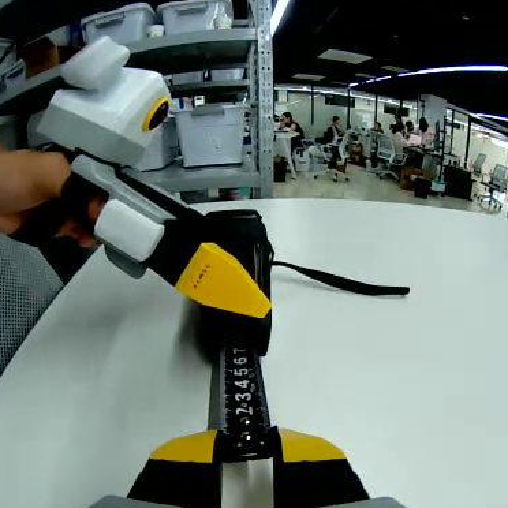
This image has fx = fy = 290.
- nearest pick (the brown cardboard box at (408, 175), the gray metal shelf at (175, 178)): The gray metal shelf
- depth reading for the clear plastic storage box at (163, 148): 1.091 meters
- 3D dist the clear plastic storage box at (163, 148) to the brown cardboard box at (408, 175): 4.158 meters
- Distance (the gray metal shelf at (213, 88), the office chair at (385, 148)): 3.789 meters
